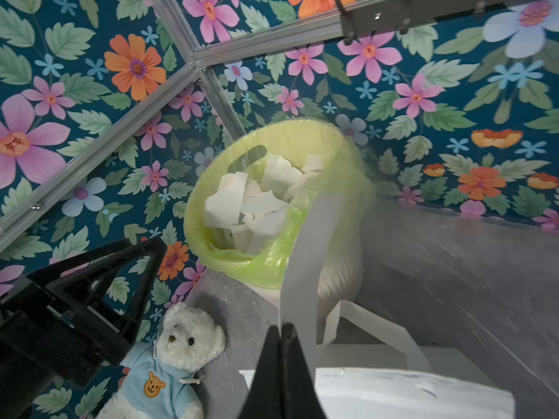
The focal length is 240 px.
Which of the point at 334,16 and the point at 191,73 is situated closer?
the point at 334,16

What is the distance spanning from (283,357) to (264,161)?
0.406 m

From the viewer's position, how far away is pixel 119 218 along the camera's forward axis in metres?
0.525

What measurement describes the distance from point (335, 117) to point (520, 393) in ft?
1.669

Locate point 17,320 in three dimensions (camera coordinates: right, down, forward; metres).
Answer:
(-0.158, 0.062, 0.139)

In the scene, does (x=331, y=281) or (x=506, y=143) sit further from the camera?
(x=506, y=143)

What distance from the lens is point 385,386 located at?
0.211 metres

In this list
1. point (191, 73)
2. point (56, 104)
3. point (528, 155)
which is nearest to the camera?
point (528, 155)

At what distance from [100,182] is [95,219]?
7.4 cm

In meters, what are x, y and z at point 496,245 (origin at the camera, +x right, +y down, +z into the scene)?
(0.419, 0.065, 0.462)

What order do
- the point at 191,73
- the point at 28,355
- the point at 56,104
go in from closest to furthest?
1. the point at 28,355
2. the point at 56,104
3. the point at 191,73

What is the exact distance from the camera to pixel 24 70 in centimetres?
36.7

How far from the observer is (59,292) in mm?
144

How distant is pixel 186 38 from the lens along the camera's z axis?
0.533 metres

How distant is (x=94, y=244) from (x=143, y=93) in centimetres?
32.8

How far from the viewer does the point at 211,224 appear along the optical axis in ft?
1.217

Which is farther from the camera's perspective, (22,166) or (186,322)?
(186,322)

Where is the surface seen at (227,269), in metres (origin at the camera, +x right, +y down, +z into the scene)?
(-0.062, 0.066, 0.279)

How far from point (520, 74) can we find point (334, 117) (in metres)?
0.280

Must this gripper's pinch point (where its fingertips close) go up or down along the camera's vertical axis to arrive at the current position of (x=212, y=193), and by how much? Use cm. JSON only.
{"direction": "up", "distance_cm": 7.6}

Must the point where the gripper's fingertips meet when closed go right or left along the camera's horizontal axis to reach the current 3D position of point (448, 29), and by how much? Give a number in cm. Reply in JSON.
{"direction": "right", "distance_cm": 22.5}

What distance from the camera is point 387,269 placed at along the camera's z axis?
19.93 inches

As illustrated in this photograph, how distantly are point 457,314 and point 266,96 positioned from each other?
0.562 m

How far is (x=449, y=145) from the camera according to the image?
16.96 inches

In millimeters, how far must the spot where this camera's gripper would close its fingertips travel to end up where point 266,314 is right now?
481

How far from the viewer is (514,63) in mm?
303

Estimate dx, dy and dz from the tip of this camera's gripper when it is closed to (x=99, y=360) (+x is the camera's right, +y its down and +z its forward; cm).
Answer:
(-12.3, 4.8, 6.4)
